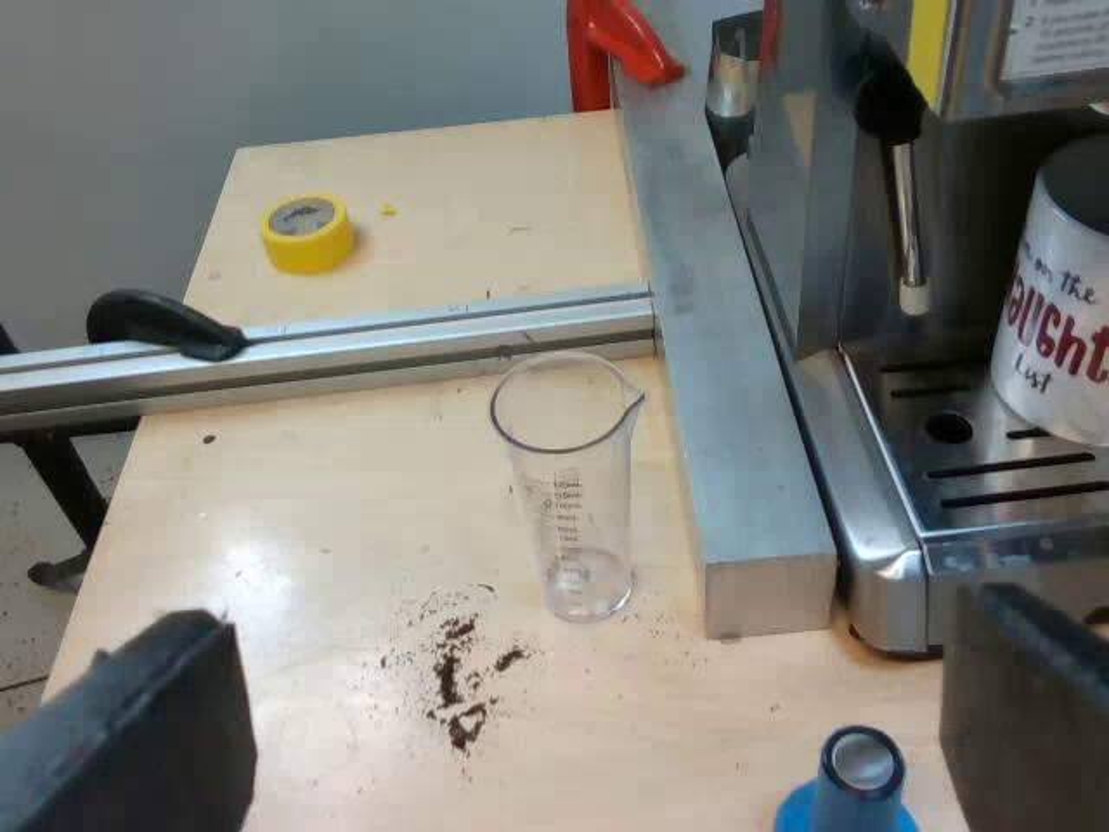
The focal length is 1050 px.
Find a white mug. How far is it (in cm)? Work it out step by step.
Location: (1061, 293)
Opposite edges: (1050, 156), (1050, 434)
Span in pixels = 434 − 156 = 278 px
Physical span ≈ 10.9 cm
Distance = focal length × physical span ÷ span in pixels = 1050 × 10.9 ÷ 278 = 41.2 cm
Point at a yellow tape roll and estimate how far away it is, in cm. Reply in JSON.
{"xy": [305, 231], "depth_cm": 66.1}
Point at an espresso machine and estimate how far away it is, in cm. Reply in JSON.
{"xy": [901, 106], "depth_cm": 38.5}
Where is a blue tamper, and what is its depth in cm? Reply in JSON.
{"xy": [853, 780], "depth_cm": 31.6}
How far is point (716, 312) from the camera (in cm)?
51.6
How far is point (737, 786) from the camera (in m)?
0.39
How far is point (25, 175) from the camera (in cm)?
100.7
